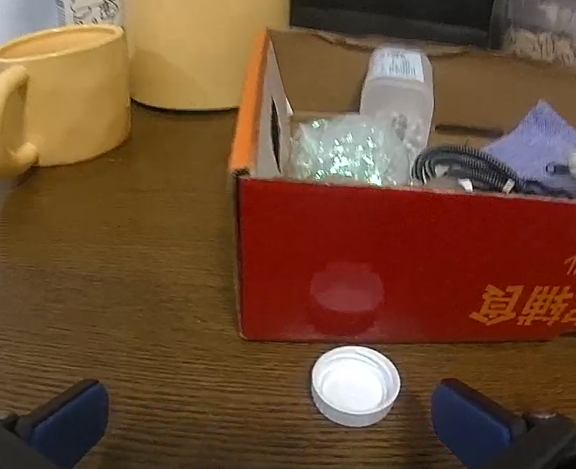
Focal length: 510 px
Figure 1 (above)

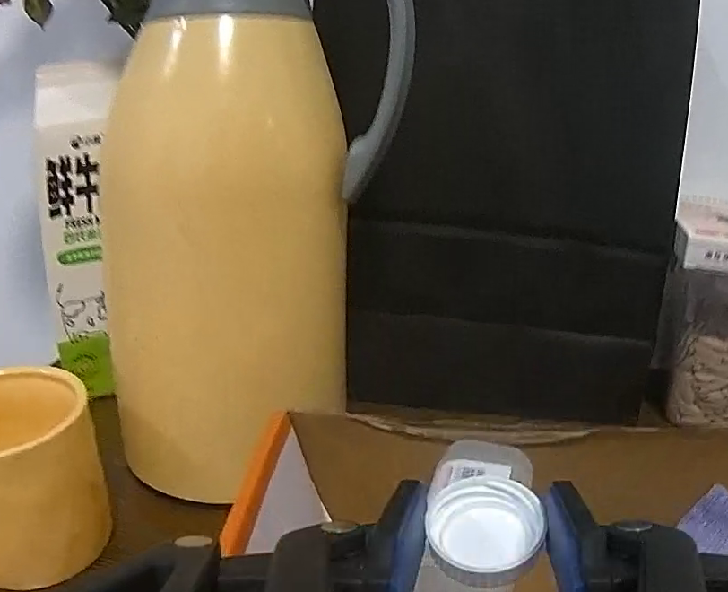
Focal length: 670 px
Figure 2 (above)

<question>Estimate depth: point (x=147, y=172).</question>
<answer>approx. 30.4 cm</answer>
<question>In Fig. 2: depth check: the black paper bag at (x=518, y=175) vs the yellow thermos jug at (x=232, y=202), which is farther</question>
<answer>the black paper bag</answer>
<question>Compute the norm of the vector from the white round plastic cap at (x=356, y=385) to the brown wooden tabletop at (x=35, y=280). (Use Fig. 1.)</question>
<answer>approx. 15.3 cm</answer>
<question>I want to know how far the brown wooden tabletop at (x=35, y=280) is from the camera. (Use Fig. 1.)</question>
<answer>approx. 21.6 cm</answer>
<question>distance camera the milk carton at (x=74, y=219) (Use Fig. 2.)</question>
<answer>approx. 41.7 cm</answer>
